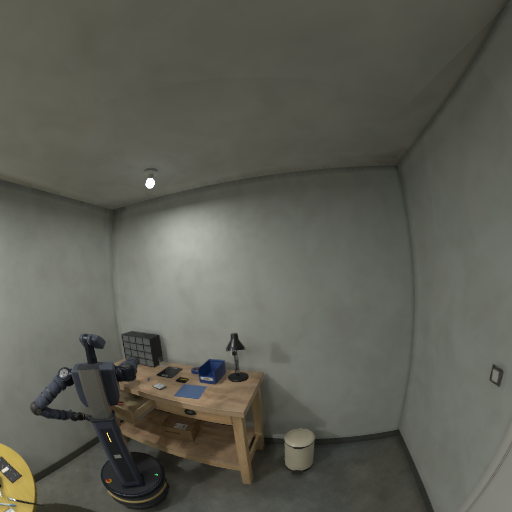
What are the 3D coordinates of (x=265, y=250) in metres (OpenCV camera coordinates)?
(0.076, -0.044, 1.831)

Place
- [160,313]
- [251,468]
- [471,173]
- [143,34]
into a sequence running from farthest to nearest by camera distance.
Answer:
[160,313] > [251,468] > [471,173] > [143,34]

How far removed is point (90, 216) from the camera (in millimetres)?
1933

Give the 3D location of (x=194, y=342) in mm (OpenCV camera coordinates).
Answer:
(-568, 798, 1948)

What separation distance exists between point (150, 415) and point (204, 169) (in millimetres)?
2495

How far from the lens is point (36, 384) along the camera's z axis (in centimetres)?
103.5

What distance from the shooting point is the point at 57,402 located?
1172mm

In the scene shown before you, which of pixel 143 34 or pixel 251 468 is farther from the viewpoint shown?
pixel 251 468

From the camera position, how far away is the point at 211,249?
194.1cm

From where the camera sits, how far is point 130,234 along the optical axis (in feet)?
7.144

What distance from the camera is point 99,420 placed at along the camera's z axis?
2.811ft

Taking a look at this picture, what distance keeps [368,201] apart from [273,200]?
0.786 metres

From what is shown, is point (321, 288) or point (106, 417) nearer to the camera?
point (106, 417)

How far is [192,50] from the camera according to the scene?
22.14 inches

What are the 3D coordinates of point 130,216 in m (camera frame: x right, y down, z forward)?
(-1.362, -0.429, 2.191)

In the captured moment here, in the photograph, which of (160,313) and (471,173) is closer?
(471,173)

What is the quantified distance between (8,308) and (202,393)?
168.7 centimetres

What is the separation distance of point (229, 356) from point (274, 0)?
225.0 cm

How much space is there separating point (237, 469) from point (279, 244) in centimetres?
189.0

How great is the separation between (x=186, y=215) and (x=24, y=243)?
1.536 meters

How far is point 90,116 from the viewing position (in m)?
0.765

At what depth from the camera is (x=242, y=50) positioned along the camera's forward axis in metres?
0.594

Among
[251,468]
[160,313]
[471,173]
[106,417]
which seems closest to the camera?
[471,173]
